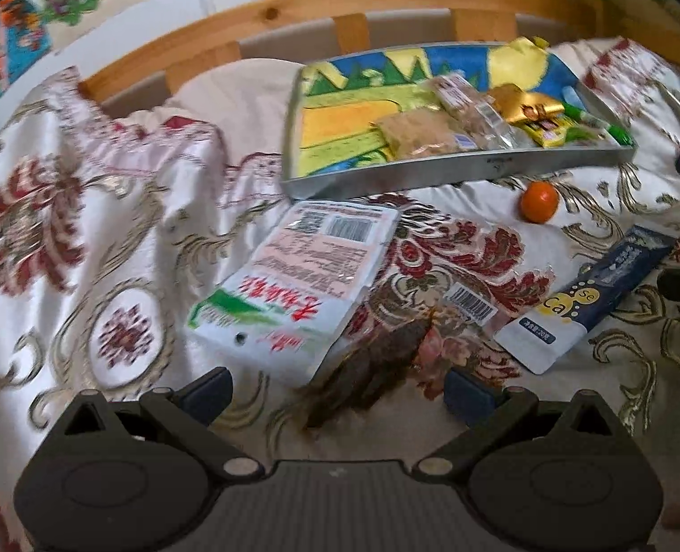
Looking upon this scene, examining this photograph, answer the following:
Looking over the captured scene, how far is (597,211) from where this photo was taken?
21.0 centimetres

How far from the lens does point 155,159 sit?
29.5 cm

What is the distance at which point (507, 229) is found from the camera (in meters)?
0.212

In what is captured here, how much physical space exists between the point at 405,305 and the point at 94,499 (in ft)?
0.596

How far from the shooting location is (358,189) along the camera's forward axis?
27.4 cm

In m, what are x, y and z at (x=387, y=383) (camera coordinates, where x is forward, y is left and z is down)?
(0.158, -0.024, 0.053)

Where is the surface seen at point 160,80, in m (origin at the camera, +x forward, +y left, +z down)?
(0.385, 0.271, -0.301)

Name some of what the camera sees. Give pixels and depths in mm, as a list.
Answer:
- dark dried-fish pack [372,364]: 165 mm
- white pouch [301,288]: 204 mm
- metal tray [470,170]: 253 mm

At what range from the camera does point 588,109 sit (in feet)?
0.877

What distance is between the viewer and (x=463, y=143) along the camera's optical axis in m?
0.246

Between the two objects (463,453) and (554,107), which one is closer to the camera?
(463,453)

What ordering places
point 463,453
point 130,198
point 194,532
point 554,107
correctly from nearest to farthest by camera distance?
point 194,532 → point 463,453 → point 554,107 → point 130,198

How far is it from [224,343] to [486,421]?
0.146 m

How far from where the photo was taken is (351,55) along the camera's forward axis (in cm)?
38.0

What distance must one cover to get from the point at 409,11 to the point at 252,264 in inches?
17.67

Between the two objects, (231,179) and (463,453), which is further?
(231,179)

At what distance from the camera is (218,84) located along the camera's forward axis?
0.371m

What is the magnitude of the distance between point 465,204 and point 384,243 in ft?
0.276
